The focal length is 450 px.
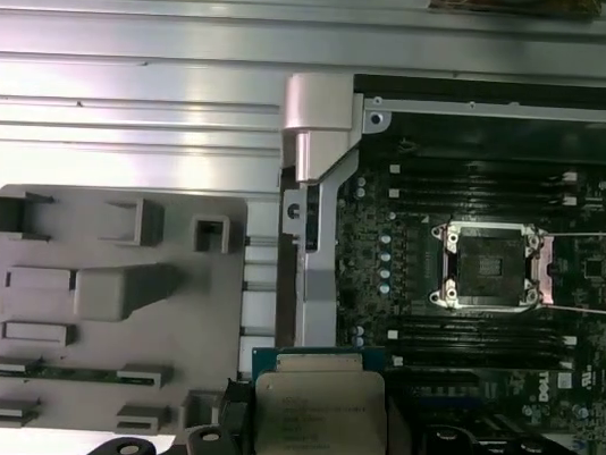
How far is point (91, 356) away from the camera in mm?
380

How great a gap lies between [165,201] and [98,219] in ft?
0.196

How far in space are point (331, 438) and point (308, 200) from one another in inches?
5.19

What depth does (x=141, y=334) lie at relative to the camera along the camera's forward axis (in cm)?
38.3

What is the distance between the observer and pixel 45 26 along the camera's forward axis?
15.69 inches

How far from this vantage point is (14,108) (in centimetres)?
39.4

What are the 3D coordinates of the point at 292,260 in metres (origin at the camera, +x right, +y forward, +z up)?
(-0.009, 0.379, -0.028)

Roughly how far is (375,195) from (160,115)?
0.203 metres

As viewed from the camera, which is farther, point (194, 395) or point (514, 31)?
point (514, 31)

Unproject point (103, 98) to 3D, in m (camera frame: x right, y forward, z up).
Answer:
(-0.179, 0.398, 0.116)

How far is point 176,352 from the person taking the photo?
1.259 ft

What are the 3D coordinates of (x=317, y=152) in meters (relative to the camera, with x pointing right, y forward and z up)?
(0.007, 0.236, 0.039)

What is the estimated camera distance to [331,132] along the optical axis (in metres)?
0.236

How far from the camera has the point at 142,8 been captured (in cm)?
40.3

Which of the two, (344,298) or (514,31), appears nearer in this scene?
(344,298)

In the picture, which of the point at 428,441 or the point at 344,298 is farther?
the point at 344,298

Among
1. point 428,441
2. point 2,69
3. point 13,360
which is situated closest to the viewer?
point 428,441

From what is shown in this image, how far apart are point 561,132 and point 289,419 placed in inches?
9.91

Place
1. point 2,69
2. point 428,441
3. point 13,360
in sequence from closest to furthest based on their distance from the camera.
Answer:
point 428,441 < point 13,360 < point 2,69

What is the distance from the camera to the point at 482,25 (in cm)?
41.9

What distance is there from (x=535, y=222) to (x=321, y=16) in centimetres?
26.4

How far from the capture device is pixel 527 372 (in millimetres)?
385

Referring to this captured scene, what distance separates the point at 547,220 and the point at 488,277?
7.2 centimetres
